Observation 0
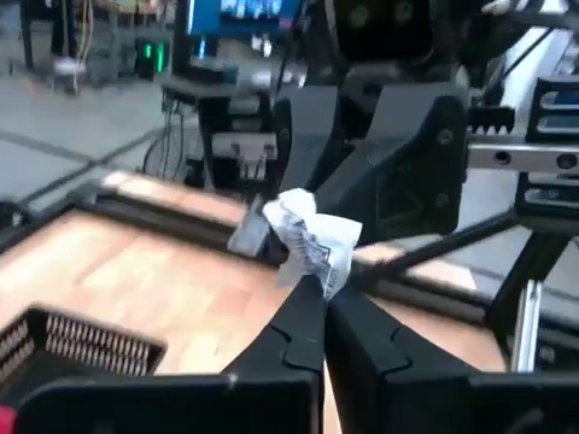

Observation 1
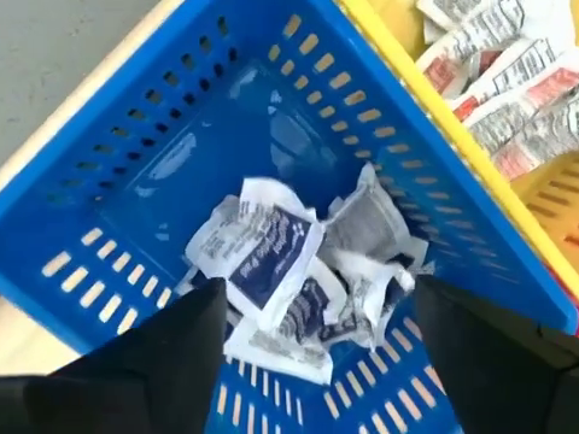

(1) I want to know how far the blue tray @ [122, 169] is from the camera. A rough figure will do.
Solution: Approximately 136 mm.
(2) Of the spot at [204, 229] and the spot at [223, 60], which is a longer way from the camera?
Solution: The spot at [204, 229].
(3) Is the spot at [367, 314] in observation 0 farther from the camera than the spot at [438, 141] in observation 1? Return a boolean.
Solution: False
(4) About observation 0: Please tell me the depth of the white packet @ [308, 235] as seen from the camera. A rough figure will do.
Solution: Approximately 106 mm.
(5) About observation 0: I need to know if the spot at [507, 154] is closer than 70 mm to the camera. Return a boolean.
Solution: False
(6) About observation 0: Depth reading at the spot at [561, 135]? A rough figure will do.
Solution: Approximately 149 mm.
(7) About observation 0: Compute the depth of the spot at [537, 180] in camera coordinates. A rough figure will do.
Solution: Approximately 164 mm.
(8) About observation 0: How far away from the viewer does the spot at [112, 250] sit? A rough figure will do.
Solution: Approximately 589 mm.
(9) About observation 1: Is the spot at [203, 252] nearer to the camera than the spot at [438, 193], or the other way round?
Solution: The spot at [438, 193].
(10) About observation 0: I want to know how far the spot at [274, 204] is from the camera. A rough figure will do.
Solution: Approximately 112 mm.
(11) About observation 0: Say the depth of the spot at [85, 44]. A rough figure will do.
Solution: Approximately 3842 mm.
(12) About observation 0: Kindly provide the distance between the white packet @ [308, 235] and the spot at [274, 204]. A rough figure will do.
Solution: Approximately 14 mm.
